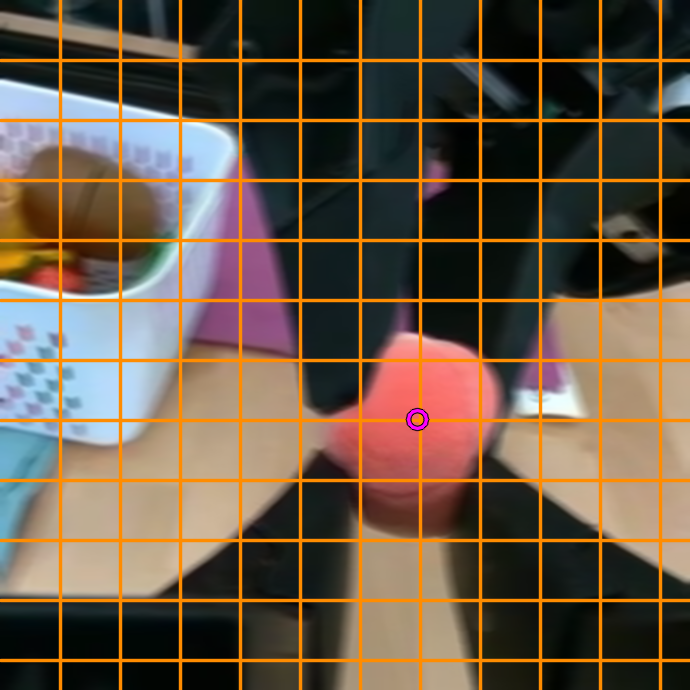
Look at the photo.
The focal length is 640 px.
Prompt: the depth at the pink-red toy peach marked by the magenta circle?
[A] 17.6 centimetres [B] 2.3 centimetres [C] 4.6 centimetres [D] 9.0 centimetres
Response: D

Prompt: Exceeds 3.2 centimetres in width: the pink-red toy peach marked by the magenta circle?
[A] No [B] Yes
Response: A

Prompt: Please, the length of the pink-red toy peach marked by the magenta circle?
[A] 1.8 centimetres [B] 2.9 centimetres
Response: B

